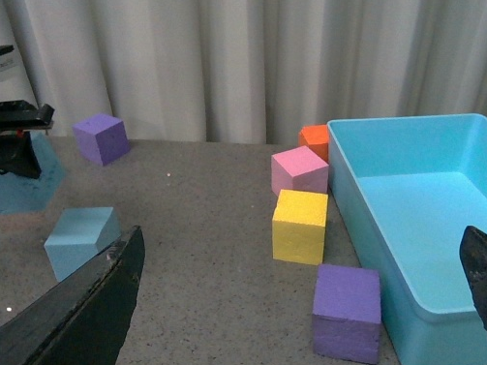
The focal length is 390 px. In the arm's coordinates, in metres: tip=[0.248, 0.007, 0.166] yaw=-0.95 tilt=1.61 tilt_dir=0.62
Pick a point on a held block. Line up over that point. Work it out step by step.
Held block: pixel (13, 184)
Going straight down, the gripper lands: below the image
Gap right in the image ≈ -0.248 m
Gap up in the image ≈ 0.227 m
Image right, in the arm's axes = (cos(yaw), sin(yaw)) = (cos(-0.95), sin(-0.95)) = (0.582, -0.813)
Image up, in the arm's axes = (-sin(yaw), cos(yaw)) = (0.813, 0.582)
Move = gap right * image right + gap up * image up = -0.248 * (0.582, -0.813) + 0.227 * (0.813, 0.582) = (0.040, 0.334) m
Target = tip + move = (0.248, 0.007) + (0.040, 0.334) = (0.288, 0.341) m
Length of the move = sqrt(0.040^2 + 0.334^2) = 0.336 m
Lined up before moving (within 0.02 m)? 0.336 >= 0.02, so no
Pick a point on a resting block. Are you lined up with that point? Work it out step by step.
Resting block: pixel (82, 240)
Going straight down, the gripper lands: below the image
Gap right in the image ≈ -0.203 m
Gap up in the image ≈ 0.235 m
Image right, in the arm's axes = (cos(yaw), sin(yaw)) = (cos(-0.95), sin(-0.95)) = (0.582, -0.813)
Image up, in the arm's axes = (-sin(yaw), cos(yaw)) = (0.813, 0.582)
Move = gap right * image right + gap up * image up = -0.203 * (0.582, -0.813) + 0.235 * (0.813, 0.582) = (0.073, 0.302) m
Target = tip + move = (0.248, 0.007) + (0.073, 0.302) = (0.321, 0.309) m
Length of the move = sqrt(0.073^2 + 0.302^2) = 0.311 m
Lined up (within 0.02 m)? 0.311 >= 0.02, so no
